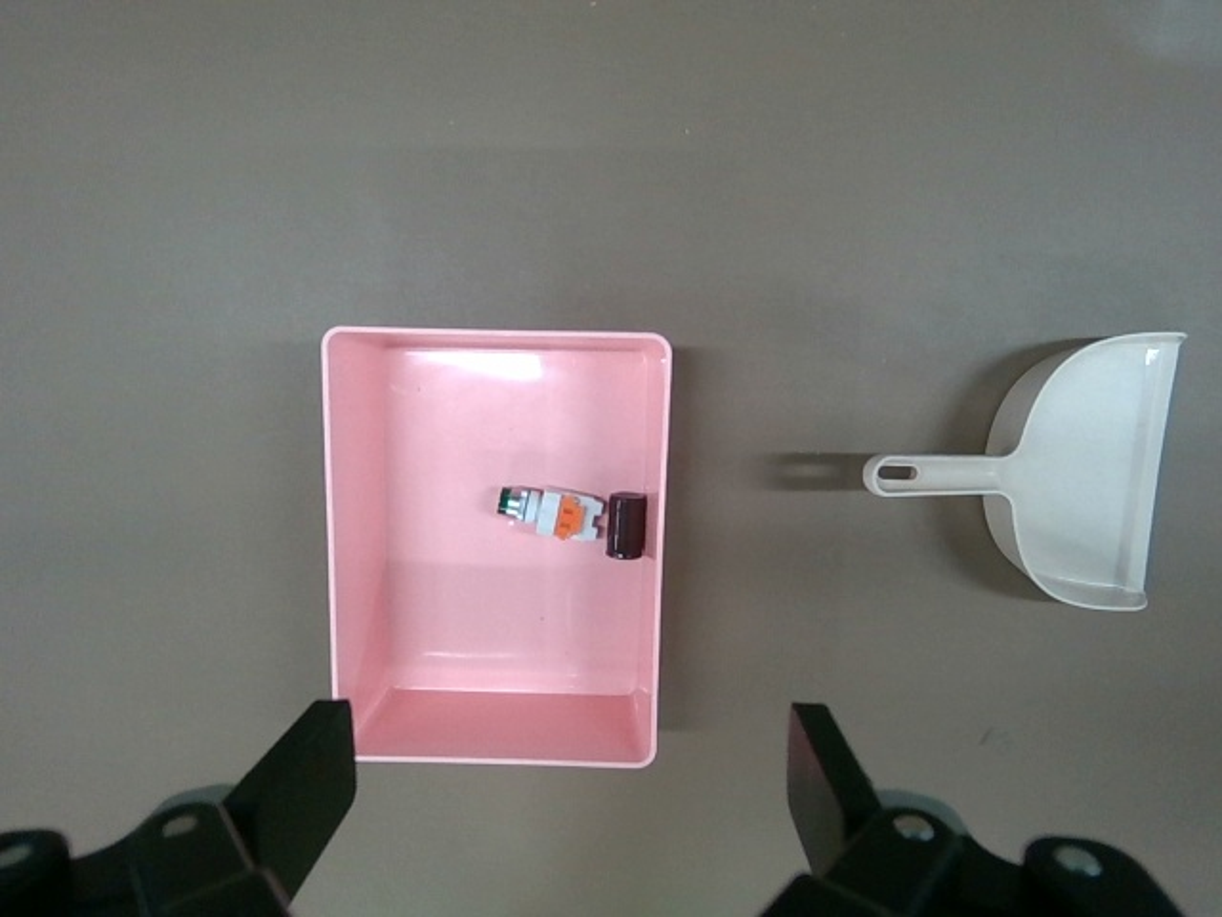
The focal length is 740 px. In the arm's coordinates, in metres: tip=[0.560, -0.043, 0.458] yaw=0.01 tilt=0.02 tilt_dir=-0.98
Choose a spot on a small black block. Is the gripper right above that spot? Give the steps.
Small black block: pixel (629, 526)
Going straight down, the gripper lands at: (599, 483)
Gap right in the image ≈ 0.024 m
Gap up in the image ≈ -0.032 m
Image right, in the arm's axes = (cos(yaw), sin(yaw)) = (cos(0.01), sin(0.01)) = (1.000, 0.010)
Image up, in the arm's axes = (-sin(yaw), cos(yaw)) = (-0.010, 1.000)
Move = gap right · image right + gap up · image up = 0.024 · (1.000, 0.010) + (-0.032) · (-0.010, 1.000) = (0.024, -0.032) m
Goal = tip + move = (0.560, -0.043) + (0.024, -0.032) = (0.584, -0.075) m
Distance to move = √(0.024² + (-0.032)²) = 0.040 m
Lined up (within 0.02 m)? 0.040 ≥ 0.02, so no
